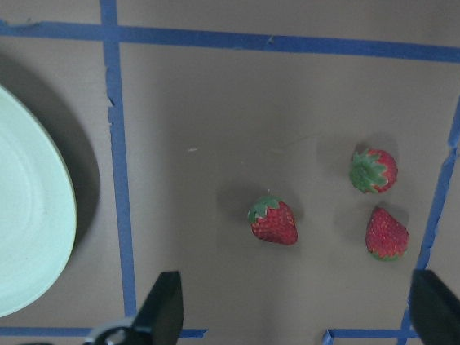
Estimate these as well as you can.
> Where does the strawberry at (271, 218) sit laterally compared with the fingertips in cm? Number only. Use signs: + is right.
-1.1
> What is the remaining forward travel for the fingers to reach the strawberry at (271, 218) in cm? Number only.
10.2
